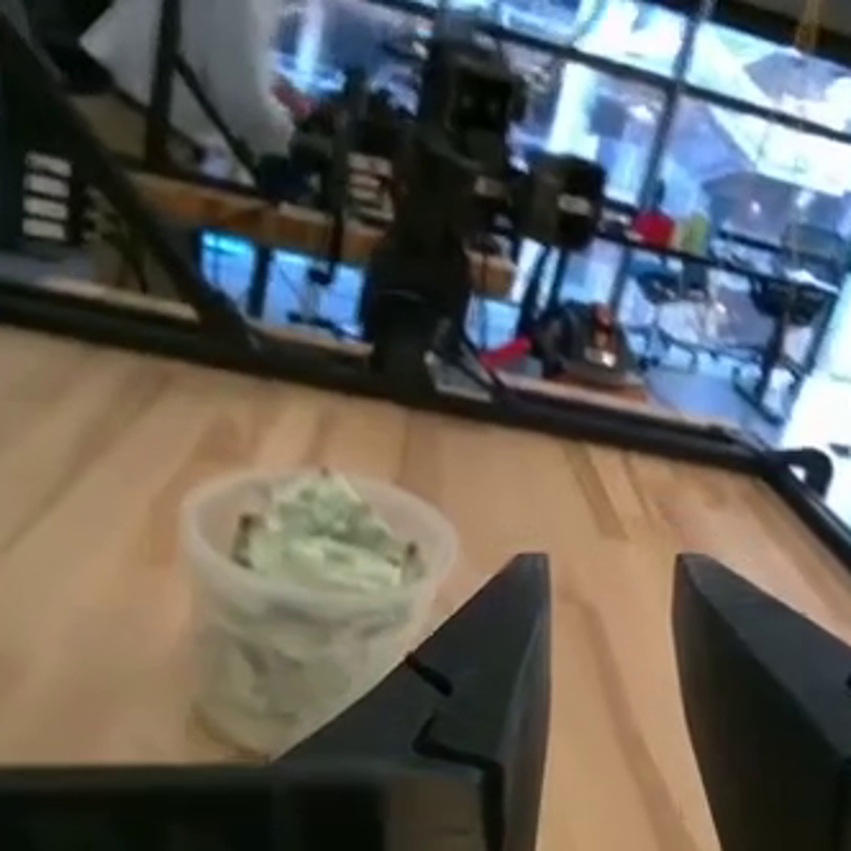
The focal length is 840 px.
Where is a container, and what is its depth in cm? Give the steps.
Location: (303, 644)
Opposite edges: (196, 617), (429, 605)
Apparent size = √((429 − 196)² + (617 − 605)²) = 233 px
True size ≈ 8.3 cm
Distance from the camera = focal length × true size ÷ apparent size = 840 × 8.3 ÷ 233 = 29.9 cm
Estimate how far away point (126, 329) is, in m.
0.706
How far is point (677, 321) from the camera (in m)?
4.299
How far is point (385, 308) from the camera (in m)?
0.724
